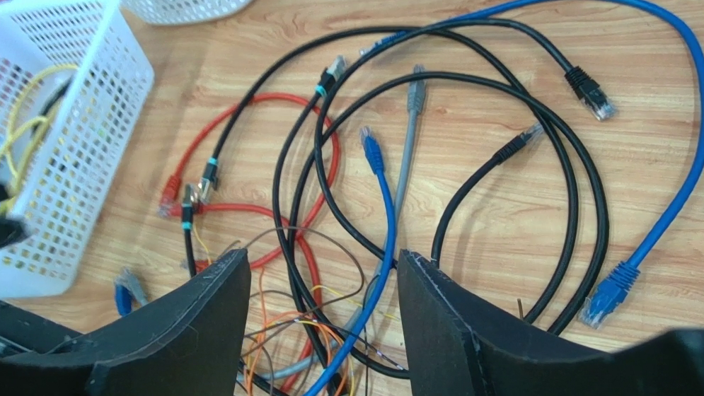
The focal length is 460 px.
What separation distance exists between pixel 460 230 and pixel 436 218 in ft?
0.066

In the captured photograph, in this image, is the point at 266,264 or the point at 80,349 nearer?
the point at 80,349

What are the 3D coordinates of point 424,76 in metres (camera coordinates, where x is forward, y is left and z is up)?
(0.372, -0.057, 0.097)

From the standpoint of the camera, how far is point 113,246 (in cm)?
45.2

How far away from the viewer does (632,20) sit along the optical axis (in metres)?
0.357

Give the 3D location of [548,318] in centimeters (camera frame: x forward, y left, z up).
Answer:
(29.5, -12.4, -7.7)

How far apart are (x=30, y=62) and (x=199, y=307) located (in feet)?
2.133

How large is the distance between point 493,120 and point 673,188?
125 millimetres

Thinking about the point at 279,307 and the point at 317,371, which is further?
the point at 279,307

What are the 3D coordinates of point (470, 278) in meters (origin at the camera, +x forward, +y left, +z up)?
(0.321, -0.082, -0.056)

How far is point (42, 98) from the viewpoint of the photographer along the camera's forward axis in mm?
587

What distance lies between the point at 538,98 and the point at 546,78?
19mm

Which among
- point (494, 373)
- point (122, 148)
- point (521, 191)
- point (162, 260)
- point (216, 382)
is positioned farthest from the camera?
point (122, 148)

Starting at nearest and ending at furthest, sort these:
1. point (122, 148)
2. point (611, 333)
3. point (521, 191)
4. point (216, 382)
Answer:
point (216, 382)
point (611, 333)
point (521, 191)
point (122, 148)

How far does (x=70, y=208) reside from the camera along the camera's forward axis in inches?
16.77

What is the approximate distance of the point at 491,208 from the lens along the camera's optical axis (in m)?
0.336

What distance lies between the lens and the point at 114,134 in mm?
473

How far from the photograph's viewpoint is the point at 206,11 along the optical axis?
0.507 meters

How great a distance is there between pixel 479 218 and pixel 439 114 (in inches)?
3.82

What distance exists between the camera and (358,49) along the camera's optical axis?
440mm

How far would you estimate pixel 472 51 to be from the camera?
1.293 ft

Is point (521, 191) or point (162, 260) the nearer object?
point (521, 191)

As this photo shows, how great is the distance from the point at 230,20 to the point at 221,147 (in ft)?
0.597
